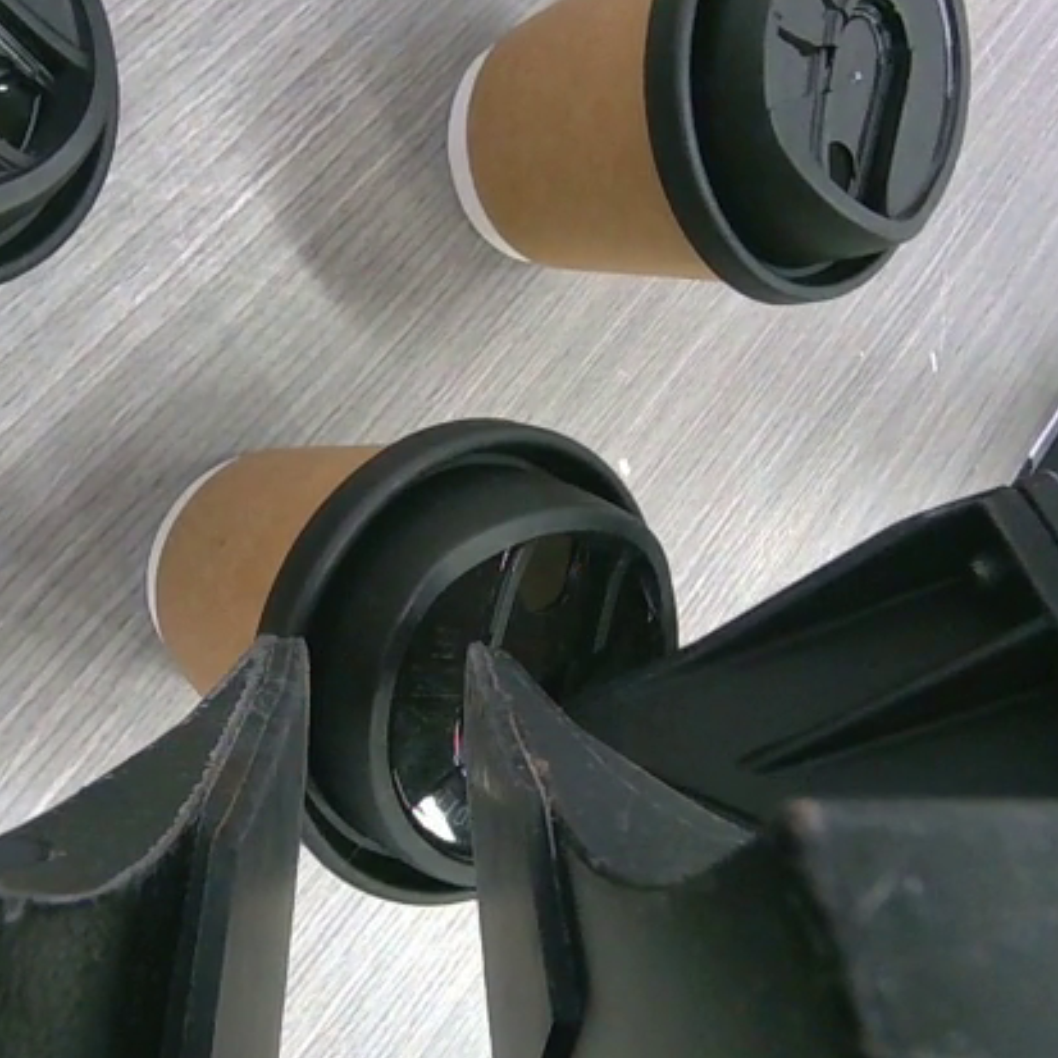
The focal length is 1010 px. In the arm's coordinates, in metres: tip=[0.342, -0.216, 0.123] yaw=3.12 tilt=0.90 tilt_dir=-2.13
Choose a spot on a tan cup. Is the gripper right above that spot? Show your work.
Tan cup: at (234, 523)
Where the gripper would land: (359, 649)
Offset right in the image ≈ 0.005 m, after correcting for the viewing angle (in raw pixels, the point is left of the landing spot)
Offset up in the image ≈ 0.013 m
Image right, in the arm's axes = (cos(yaw), sin(yaw)) = (cos(3.12), sin(3.12)) = (-1.000, 0.022)
Image up, in the arm's axes = (-sin(yaw), cos(yaw)) = (-0.022, -1.000)
Move = offset right × image right + offset up × image up = 0.005 × (-1.000, 0.022) + 0.013 × (-0.022, -1.000) = (-0.005, -0.013) m
Goal = tip + move = (0.342, -0.216) + (-0.005, -0.013) = (0.337, -0.229) m
Length of the move = √((-0.005)² + (-0.013)²) = 0.014 m
Lined up (within 0.02 m)? 0.014 < 0.02, so yes
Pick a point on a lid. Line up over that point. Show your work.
Lid: at (808, 57)
Where the gripper would land: (359, 649)
Offset right in the image ≈ 0.104 m
Offset up in the image ≈ 0.105 m
Image right, in the arm's axes = (cos(yaw), sin(yaw)) = (cos(3.12), sin(3.12)) = (-1.000, 0.022)
Image up, in the arm's axes = (-sin(yaw), cos(yaw)) = (-0.022, -1.000)
Move = offset right × image right + offset up × image up = 0.104 × (-1.000, 0.022) + 0.105 × (-0.022, -1.000) = (-0.106, -0.103) m
Goal = tip + move = (0.342, -0.216) + (-0.106, -0.103) = (0.236, -0.319) m
Length of the move = √((-0.106)² + (-0.103)²) = 0.148 m
Lined up before the move (within 0.02 m)? 0.148 ≥ 0.02, so no
